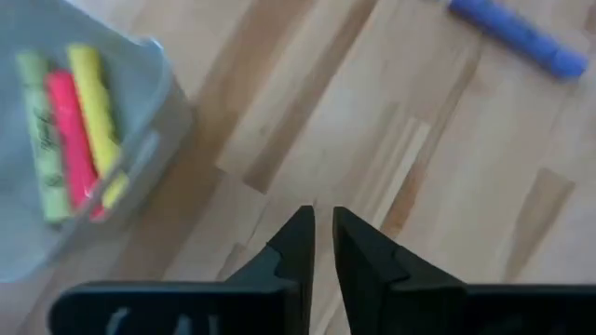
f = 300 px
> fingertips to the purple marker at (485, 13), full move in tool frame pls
right: 0.139 meters, up: 0.092 meters, forward: 0.173 meters
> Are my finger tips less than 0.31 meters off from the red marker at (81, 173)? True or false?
true
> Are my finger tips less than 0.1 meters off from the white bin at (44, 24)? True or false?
false
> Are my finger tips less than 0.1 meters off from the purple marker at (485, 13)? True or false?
false
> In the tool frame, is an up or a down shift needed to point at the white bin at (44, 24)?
up
